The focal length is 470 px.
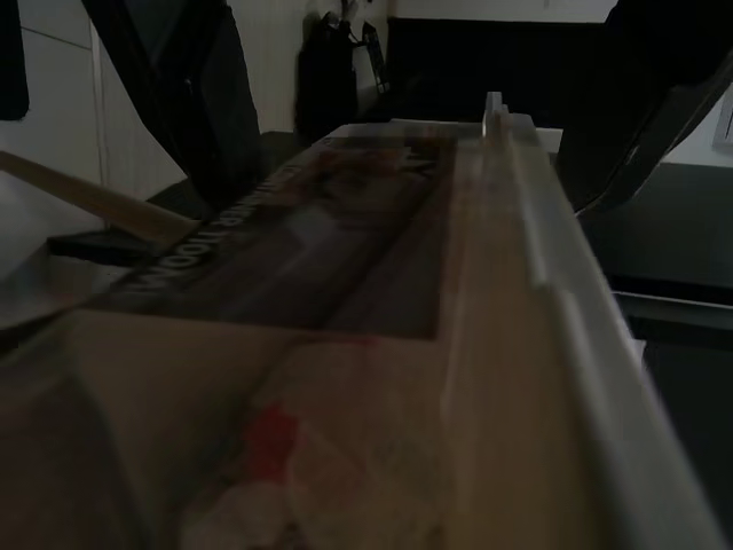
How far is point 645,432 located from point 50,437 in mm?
81

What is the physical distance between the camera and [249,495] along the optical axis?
0.189ft

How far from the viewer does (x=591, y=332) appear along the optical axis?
0.244 feet

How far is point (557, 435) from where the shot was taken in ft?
0.214

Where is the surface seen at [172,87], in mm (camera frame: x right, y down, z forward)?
(-30, -28, 72)

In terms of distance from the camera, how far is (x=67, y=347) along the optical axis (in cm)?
7.4

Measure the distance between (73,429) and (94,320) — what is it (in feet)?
0.066

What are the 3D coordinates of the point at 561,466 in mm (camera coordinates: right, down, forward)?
(26, 27, 62)

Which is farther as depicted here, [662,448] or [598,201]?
[598,201]

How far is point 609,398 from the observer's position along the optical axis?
6.5 cm

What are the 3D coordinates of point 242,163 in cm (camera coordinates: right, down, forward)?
(-2.4, -2.1, 9.1)

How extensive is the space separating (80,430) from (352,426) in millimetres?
38

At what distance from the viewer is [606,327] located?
76 millimetres

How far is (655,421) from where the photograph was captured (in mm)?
63

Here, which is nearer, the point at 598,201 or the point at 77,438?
the point at 77,438

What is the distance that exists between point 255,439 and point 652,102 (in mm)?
75

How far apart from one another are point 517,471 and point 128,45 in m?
0.081

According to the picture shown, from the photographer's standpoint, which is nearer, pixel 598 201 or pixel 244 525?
pixel 244 525

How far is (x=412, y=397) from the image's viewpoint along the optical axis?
0.068 metres

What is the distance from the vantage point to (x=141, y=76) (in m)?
0.070
